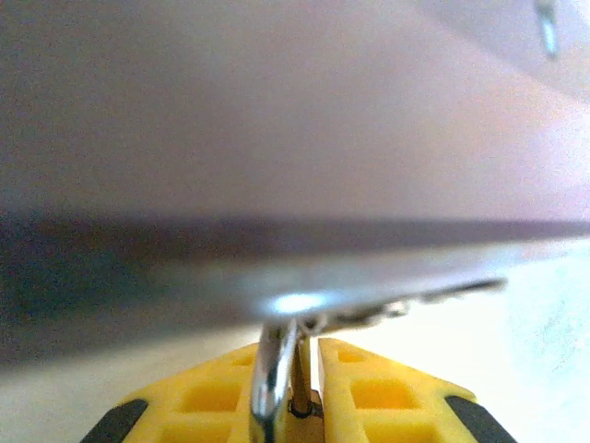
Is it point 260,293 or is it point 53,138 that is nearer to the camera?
point 53,138

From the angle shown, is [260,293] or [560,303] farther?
[560,303]

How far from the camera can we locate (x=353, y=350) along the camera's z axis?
0.08m

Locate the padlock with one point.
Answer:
[275,369]

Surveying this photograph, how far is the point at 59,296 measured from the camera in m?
0.08

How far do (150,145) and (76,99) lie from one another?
0.066ft

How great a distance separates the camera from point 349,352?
81mm

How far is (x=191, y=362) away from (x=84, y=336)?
0.03m

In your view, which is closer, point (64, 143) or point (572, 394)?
point (64, 143)

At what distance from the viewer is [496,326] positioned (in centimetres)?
20.1

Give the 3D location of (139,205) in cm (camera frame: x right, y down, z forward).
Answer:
(-3.9, -0.5, 9.4)

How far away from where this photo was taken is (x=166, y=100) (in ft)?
0.34

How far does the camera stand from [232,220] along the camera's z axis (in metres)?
0.11

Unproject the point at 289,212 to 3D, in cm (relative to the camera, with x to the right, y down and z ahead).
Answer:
(0.0, -0.3, 12.1)

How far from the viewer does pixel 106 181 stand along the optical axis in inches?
3.56

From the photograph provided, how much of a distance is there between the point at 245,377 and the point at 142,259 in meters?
0.04

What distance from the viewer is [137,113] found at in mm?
97
